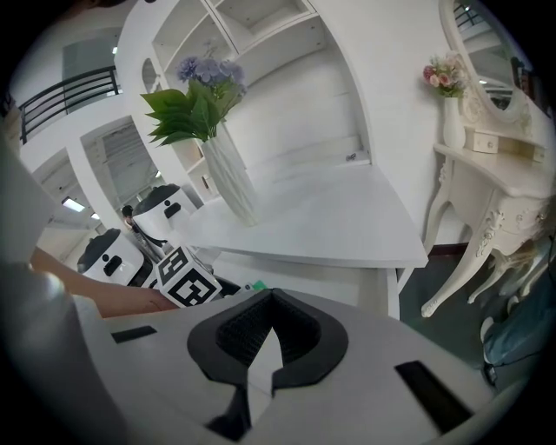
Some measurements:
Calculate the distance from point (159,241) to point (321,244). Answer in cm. 130.0cm.
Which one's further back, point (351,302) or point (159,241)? Point (159,241).
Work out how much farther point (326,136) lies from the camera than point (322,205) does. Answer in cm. 25.4cm.
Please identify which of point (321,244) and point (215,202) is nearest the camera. Point (321,244).
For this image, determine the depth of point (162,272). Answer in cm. 15.1cm.
